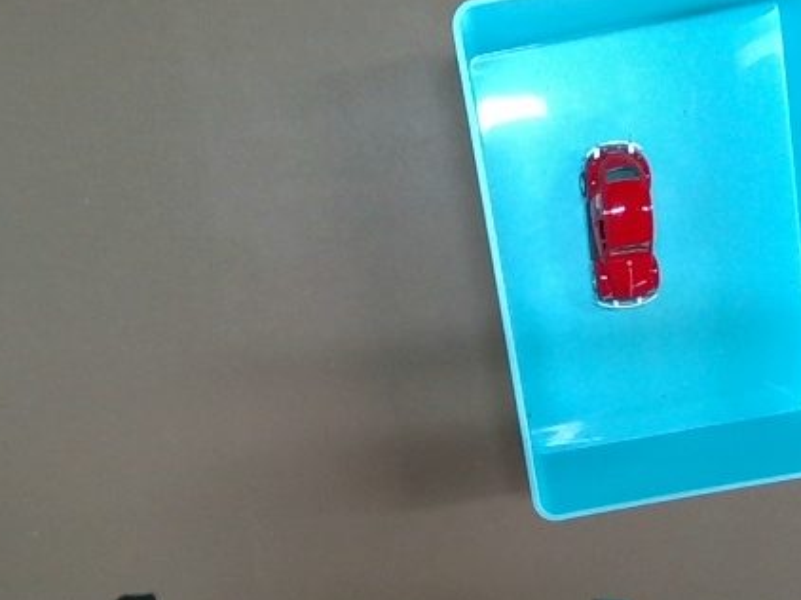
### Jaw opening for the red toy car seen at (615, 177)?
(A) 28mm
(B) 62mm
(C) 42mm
(C)

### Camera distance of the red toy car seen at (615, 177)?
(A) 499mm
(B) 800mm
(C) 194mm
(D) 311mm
(A)

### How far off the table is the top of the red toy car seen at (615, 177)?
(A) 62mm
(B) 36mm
(B)

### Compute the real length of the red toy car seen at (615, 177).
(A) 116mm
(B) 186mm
(A)

